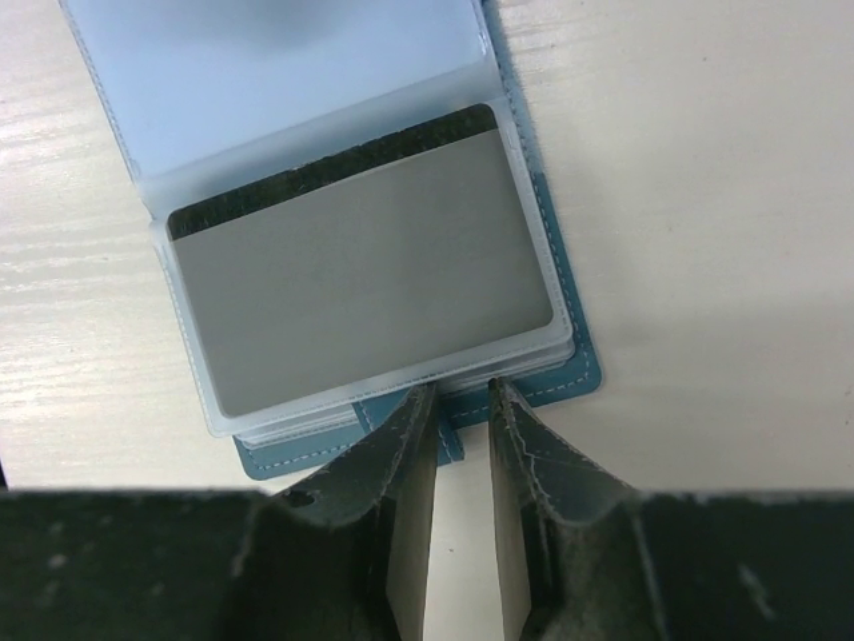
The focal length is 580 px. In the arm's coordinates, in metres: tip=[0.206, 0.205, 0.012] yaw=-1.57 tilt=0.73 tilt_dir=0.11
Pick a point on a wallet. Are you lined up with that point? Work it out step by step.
Wallet: at (322, 127)
Spot straight below the gripper: (460, 387)
Error right in the picture ≈ -0.034 m
Error up in the picture ≈ 0.065 m
Picture right, in the arm's axes = (cos(yaw), sin(yaw)) = (cos(-1.57), sin(-1.57)) = (0.001, -1.000)
Picture up, in the arm's axes = (-sin(yaw), cos(yaw)) = (1.000, 0.001)
Move = error right × picture right + error up × picture up = -0.034 × (0.001, -1.000) + 0.065 × (1.000, 0.001) = (0.065, 0.034) m
Goal = tip + move = (0.206, 0.205) + (0.065, 0.034) = (0.271, 0.239) m
Distance to move = √(0.065² + 0.034²) = 0.073 m
Lined up (within 0.02 m)? 0.073 ≥ 0.02, so no
